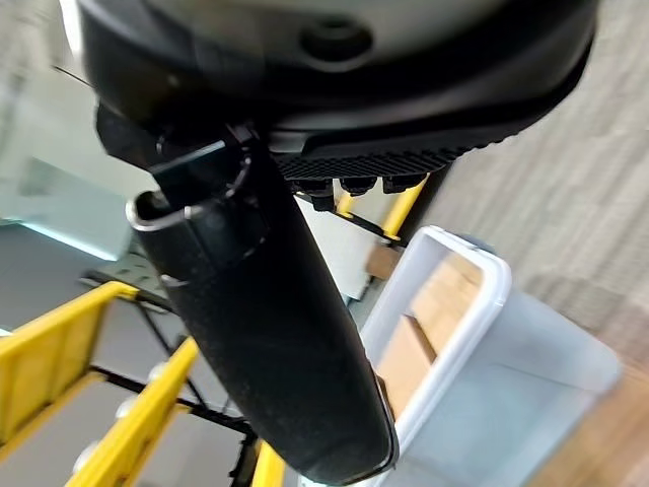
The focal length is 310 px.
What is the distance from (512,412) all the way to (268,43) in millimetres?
603

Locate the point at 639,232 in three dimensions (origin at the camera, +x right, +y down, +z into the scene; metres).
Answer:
(0.748, -0.046, 0.716)

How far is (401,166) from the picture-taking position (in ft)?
0.245

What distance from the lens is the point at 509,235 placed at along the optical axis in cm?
114.9

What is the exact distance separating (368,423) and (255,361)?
35 mm

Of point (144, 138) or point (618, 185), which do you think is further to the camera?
point (618, 185)

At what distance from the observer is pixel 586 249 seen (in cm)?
83.0

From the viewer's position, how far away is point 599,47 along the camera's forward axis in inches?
43.52

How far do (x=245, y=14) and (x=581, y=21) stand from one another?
0.049 meters

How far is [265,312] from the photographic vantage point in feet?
0.198

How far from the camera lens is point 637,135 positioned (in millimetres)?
824

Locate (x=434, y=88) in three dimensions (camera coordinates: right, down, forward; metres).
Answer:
(0.018, -0.027, 0.051)

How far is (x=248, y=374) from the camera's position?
0.065m

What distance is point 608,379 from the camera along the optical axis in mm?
475

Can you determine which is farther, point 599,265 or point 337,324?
point 599,265

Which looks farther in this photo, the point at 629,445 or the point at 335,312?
the point at 629,445

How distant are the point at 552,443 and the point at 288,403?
0.652 metres

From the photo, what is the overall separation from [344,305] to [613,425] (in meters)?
0.696

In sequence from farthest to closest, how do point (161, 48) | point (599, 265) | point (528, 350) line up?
point (599, 265)
point (528, 350)
point (161, 48)

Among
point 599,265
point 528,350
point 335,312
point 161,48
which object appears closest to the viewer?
point 161,48

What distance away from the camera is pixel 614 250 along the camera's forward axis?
76.0 cm

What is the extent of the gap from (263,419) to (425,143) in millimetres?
70

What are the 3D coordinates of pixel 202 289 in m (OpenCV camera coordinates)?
(-0.023, 0.007, 0.057)
